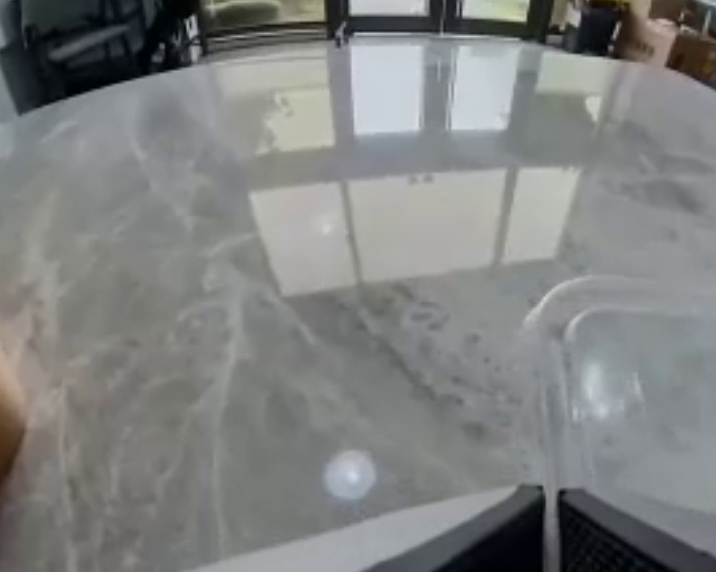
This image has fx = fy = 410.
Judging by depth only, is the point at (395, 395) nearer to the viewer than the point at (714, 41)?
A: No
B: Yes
B
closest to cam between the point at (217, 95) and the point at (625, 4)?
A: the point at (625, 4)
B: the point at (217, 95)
B
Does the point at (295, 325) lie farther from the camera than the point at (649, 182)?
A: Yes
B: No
B
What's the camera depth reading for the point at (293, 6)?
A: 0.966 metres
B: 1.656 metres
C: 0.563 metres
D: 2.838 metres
D
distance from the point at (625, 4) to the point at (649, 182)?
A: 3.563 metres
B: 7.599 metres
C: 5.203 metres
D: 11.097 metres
A
